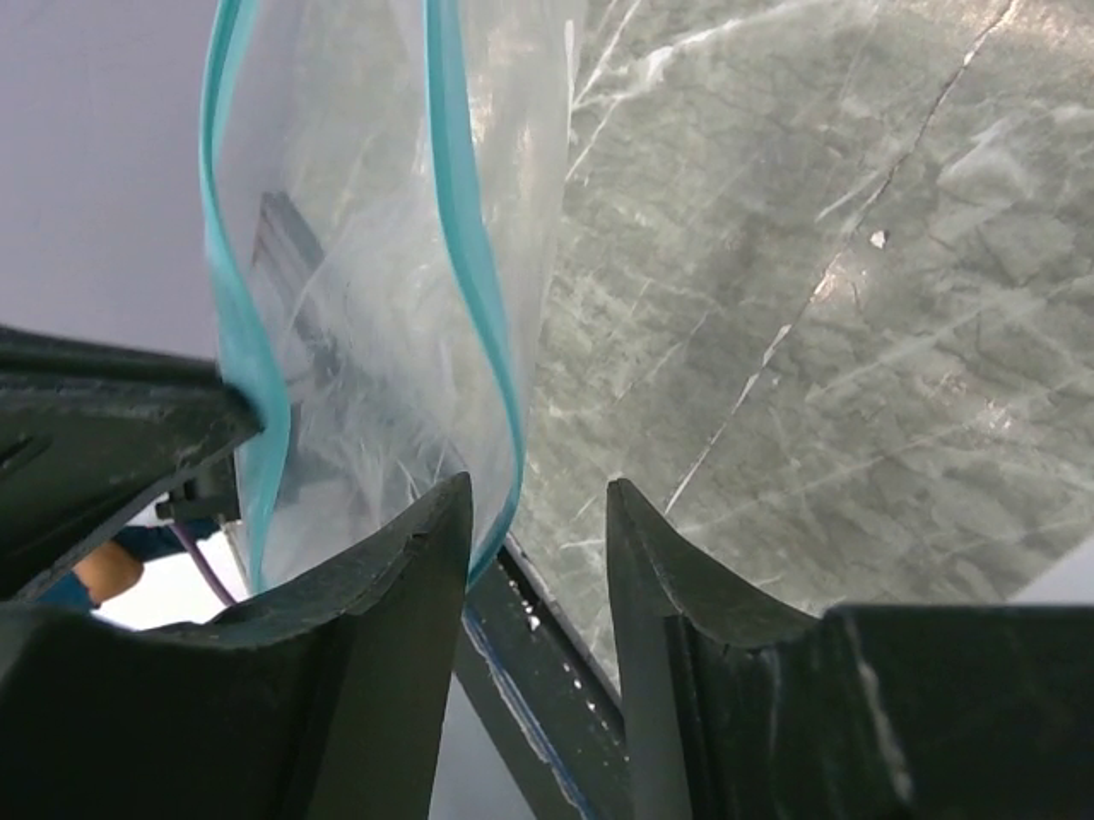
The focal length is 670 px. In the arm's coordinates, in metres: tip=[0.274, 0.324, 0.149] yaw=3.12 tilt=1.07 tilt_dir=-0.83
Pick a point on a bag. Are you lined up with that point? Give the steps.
Bag: at (382, 152)
Going straight down, the gripper lands at: (852, 414)
Gap right in the picture: about -0.349 m
Gap up in the picture: about 0.133 m
Picture right, in the arm's axes = (cos(yaw), sin(yaw)) = (cos(3.12), sin(3.12)) = (-1.000, 0.022)
Picture up, in the arm's axes = (-sin(yaw), cos(yaw)) = (-0.022, -1.000)
Move = gap right * picture right + gap up * picture up = -0.349 * (-1.000, 0.022) + 0.133 * (-0.022, -1.000) = (0.346, -0.141) m
Target = tip + move = (0.274, 0.324) + (0.346, -0.141) = (0.620, 0.183) m
Length of the move = sqrt(0.346^2 + (-0.141)^2) = 0.374 m
Lined up (within 0.02 m)? 0.374 >= 0.02, so no
